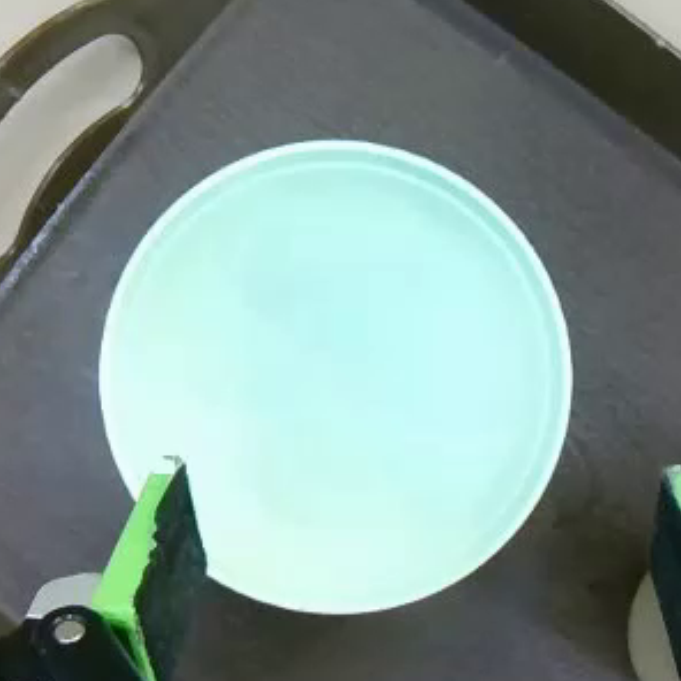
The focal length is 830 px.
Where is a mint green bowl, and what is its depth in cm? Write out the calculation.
Position in the image: (337, 332)
Edge pixels: (177, 203), (500, 544)
Size in pixels = sqrt((500 - 177)^2 + (544 - 203)^2) = 470 px
Real size: about 11.1 cm
Distance = focal length * real size / size in pixels = 830 * 11.1 / 470 = 19.6 cm
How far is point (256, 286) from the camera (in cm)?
19.7
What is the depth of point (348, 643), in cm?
23.1
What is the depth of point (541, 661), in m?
0.237
